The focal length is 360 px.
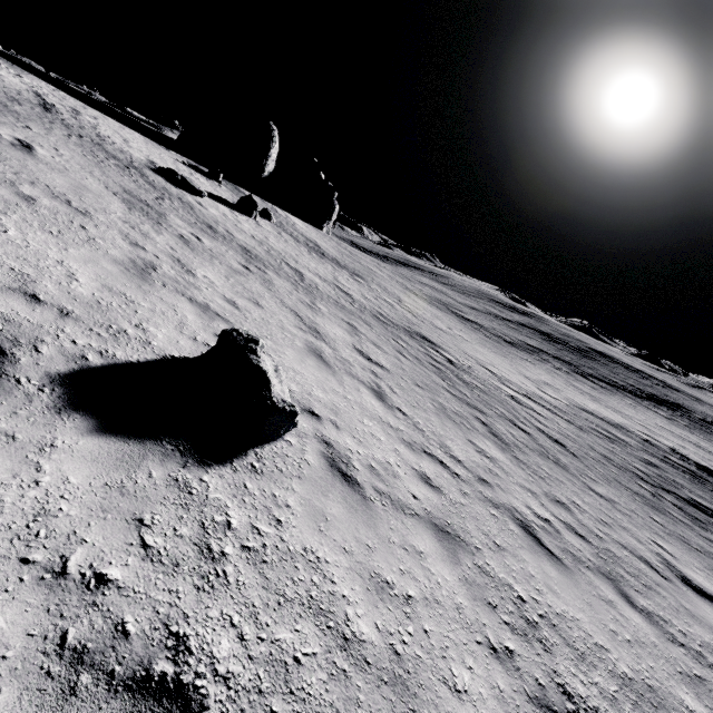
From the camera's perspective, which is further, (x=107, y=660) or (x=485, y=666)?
(x=485, y=666)

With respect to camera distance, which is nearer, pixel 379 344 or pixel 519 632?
pixel 519 632

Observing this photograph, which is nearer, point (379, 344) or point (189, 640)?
point (189, 640)

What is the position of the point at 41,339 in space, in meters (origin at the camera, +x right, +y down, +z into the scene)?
(-3.59, -0.20, 4.07)

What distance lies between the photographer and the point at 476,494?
6.88 meters

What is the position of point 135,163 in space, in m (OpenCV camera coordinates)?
(-9.97, -8.72, 16.08)

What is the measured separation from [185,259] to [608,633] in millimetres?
11296

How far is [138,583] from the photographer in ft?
8.43

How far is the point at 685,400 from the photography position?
144 feet

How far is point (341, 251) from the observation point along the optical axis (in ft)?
128

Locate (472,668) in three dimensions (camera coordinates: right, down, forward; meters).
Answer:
(1.15, 3.09, 3.52)

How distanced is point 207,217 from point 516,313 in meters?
58.4

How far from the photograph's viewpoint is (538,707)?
11.6 feet

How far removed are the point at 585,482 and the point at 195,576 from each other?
12066 millimetres

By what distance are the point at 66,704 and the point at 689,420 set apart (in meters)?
47.8

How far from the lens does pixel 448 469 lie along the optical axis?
717 centimetres

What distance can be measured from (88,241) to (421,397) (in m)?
8.62

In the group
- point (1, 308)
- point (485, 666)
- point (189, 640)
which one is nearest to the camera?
point (189, 640)

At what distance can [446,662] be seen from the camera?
3420mm

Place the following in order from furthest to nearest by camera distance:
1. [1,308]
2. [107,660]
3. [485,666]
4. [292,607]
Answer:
[1,308] → [485,666] → [292,607] → [107,660]

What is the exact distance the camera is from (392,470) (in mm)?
5973

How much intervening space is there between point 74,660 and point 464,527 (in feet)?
16.4

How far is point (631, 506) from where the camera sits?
11344 millimetres
